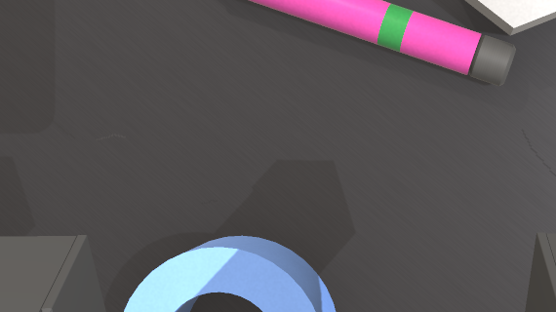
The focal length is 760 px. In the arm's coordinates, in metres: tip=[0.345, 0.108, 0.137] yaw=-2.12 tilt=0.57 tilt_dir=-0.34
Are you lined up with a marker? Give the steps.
Marker: at (352, 13)
Going straight down, the gripper lands at: (383, 212)
Gap right in the image ≈ -0.007 m
Gap up in the image ≈ 0.053 m
Image right, in the arm's axes = (cos(yaw), sin(yaw)) = (cos(-2.12), sin(-2.12)) = (-0.522, -0.853)
Image up, in the arm's axes = (-sin(yaw), cos(yaw)) = (0.853, -0.522)
Move = gap right × image right + gap up × image up = -0.007 × (-0.522, -0.853) + 0.053 × (0.853, -0.522) = (0.049, -0.022) m
New position = tip + move = (0.345, 0.108) + (0.049, -0.022) = (0.394, 0.086) m
Length of the move = √(0.049² + (-0.022)²) = 0.054 m
Lined up (within 0.02 m)? 0.054 ≥ 0.02, so no
